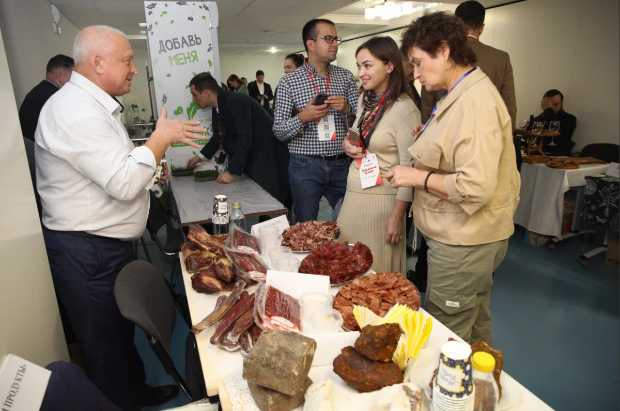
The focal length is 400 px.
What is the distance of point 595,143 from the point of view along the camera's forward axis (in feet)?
19.5

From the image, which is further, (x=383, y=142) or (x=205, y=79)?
(x=205, y=79)

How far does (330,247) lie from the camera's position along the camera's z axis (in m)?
1.69

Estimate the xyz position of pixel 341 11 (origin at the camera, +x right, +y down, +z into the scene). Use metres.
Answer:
(0.79, -4.82, 9.91)

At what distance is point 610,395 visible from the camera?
7.13 feet

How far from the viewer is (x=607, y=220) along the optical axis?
3.71 m

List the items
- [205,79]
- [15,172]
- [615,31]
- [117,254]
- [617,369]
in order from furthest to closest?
[615,31] > [205,79] > [617,369] > [117,254] > [15,172]

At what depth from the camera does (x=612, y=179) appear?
3779 millimetres

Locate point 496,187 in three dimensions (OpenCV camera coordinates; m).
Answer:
(0.72, -0.07, 1.54)

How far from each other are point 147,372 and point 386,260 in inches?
62.7

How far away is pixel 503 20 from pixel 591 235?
16.5 ft

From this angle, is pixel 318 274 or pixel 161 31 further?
pixel 161 31

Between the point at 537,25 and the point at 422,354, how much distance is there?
7677 millimetres

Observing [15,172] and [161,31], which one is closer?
[15,172]

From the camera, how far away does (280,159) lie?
408 centimetres

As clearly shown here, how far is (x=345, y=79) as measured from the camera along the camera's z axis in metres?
2.87

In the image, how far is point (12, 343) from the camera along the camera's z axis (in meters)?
1.25

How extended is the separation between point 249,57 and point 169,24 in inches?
633

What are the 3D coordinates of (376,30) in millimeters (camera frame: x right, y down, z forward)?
(2074, -5463, 12469)

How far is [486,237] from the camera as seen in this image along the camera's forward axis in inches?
62.9

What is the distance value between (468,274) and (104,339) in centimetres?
166

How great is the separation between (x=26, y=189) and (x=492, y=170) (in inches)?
69.3

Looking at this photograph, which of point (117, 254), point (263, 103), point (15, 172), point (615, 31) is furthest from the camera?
point (263, 103)
